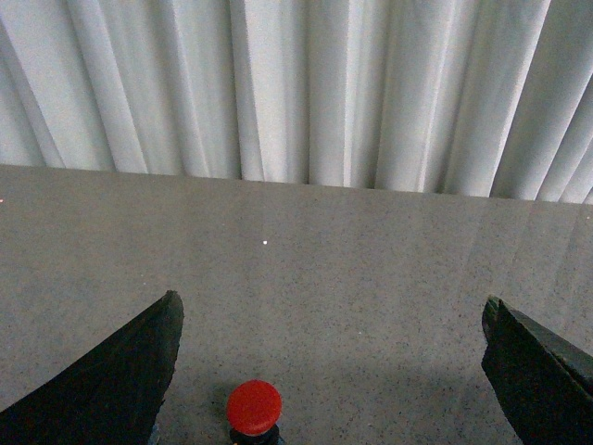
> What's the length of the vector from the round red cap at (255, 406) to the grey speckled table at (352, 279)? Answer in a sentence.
My estimate is 26.0 cm.
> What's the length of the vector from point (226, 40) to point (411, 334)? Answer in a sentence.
My estimate is 53.3 cm.
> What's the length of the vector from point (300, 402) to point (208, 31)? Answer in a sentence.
My estimate is 58.0 cm.
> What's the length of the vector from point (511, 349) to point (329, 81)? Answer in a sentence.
My estimate is 59.2 cm.
